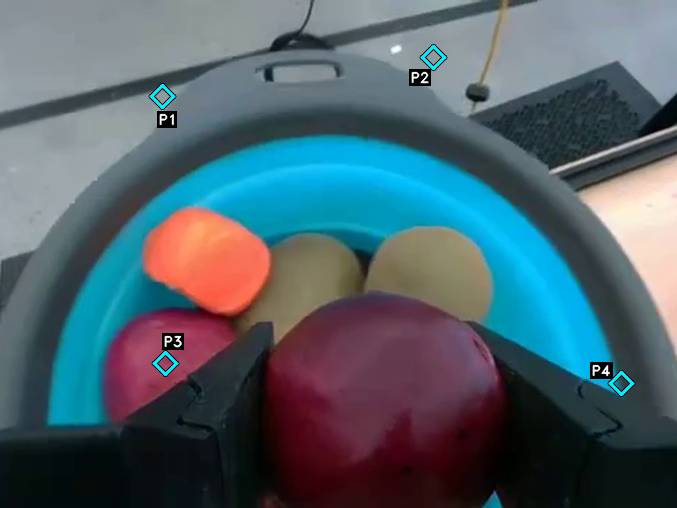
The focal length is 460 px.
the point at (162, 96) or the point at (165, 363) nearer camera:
The point at (165, 363)
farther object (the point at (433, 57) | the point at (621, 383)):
The point at (433, 57)
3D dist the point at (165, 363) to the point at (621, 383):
145 mm
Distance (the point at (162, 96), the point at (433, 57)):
990 mm
